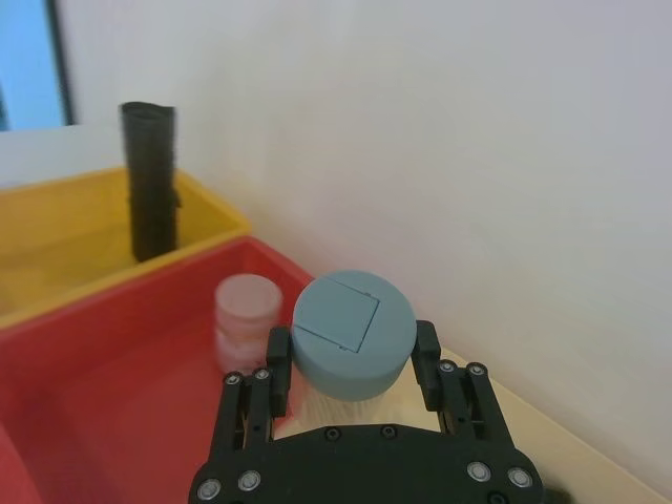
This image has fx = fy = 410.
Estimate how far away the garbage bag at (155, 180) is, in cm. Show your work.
Physical size ≈ 3.8 cm
Edge pixels: (128, 183), (173, 179)
Size in the image = √((173 - 128)² + (183 - 179)²) = 45 px
Distance = focal length · physical size / size in the image = 410 · 3.8 / 45 = 34.6 cm
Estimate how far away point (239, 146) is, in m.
0.47
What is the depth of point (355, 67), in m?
0.34
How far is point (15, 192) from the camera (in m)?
0.38
